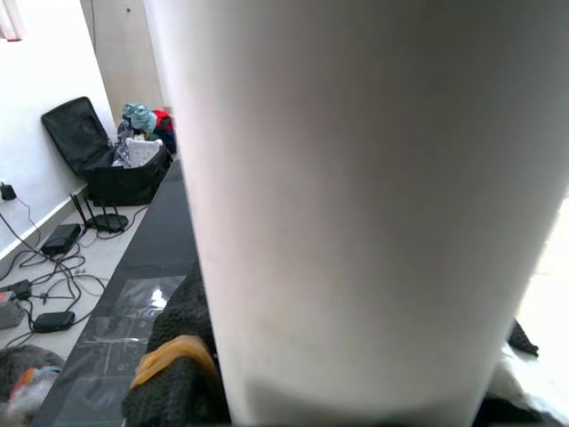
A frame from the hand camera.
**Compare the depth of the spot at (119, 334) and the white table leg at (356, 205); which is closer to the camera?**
white table leg at (356, 205)

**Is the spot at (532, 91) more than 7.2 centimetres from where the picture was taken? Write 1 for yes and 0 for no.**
0

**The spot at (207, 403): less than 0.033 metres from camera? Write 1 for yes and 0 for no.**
0

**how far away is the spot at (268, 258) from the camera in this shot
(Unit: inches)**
1.7

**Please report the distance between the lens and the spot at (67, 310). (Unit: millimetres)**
1229

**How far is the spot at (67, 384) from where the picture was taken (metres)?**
0.229

